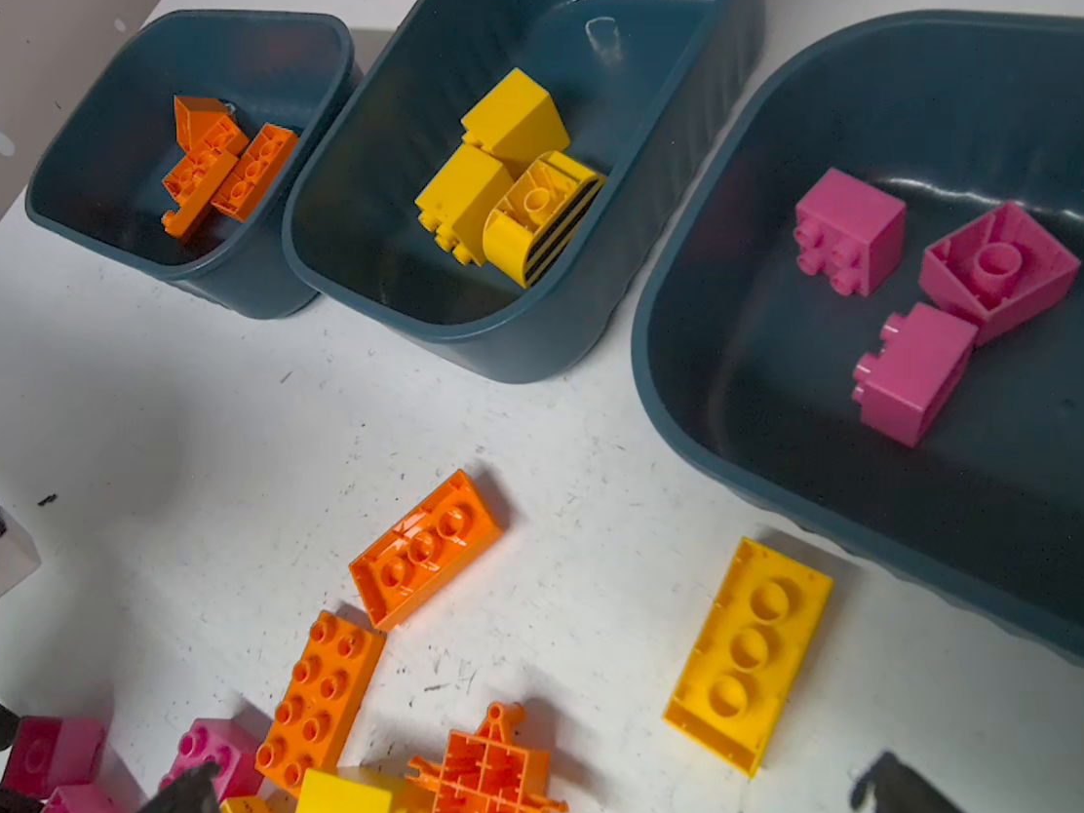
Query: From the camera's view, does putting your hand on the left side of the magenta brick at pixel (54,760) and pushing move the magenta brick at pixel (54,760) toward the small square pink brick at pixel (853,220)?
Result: yes
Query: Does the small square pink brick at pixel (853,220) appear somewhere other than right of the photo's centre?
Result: no
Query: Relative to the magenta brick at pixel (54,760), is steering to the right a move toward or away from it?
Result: away from
